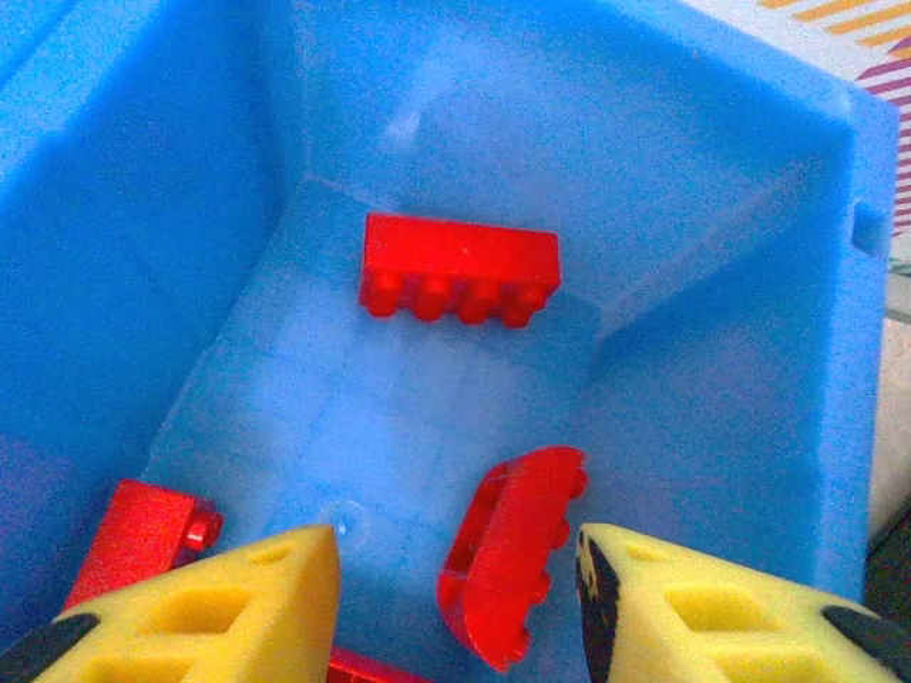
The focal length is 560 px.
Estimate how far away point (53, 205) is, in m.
0.087
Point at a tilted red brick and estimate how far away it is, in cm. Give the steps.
Position in the image: (511, 554)
Endpoints: (471, 647), (542, 448)
Size in the image = √((542 - 471)² + (647 - 448)²) = 211 px
Physical size ≈ 5.7 cm
Depth = focal length × physical size / size in the image = 560 × 5.7 / 211 = 15.1 cm
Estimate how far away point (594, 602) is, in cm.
8.3
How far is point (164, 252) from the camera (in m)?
0.127
